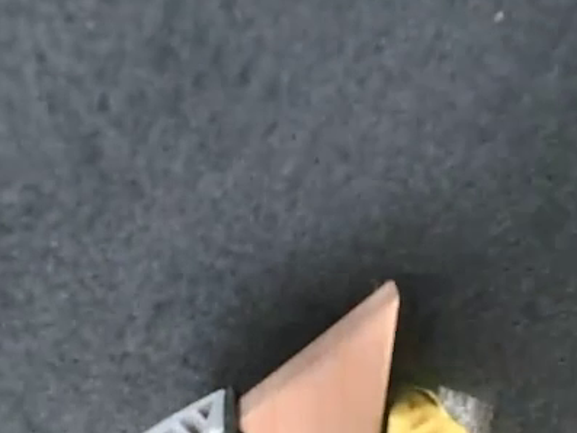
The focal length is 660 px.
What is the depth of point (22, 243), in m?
0.096
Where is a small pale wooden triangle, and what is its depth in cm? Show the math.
Pixel: (337, 365)
Edge pixels: (252, 389), (384, 409)
Size in pixels = √((384 − 252)² + (409 − 389)²) = 134 px
Real size ≈ 2.2 cm
Distance = focal length × real size ÷ size in pixels = 660 × 2.2 ÷ 134 = 10.8 cm
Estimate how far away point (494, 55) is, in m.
0.084
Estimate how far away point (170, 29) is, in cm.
8.3
